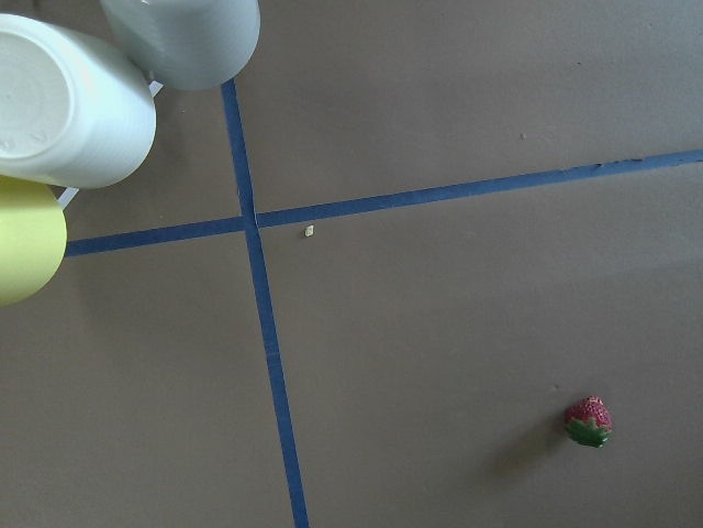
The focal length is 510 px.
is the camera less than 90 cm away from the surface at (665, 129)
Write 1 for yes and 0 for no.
1
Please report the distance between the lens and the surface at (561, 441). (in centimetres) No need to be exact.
39 cm.
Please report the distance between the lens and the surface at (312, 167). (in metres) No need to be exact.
About 0.35 m from the camera.
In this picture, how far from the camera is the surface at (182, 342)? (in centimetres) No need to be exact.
Its depth is about 34 cm.
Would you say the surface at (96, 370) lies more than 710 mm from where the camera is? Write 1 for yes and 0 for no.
0
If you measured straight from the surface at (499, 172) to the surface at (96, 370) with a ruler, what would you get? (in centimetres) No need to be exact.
It comes to 31 cm.
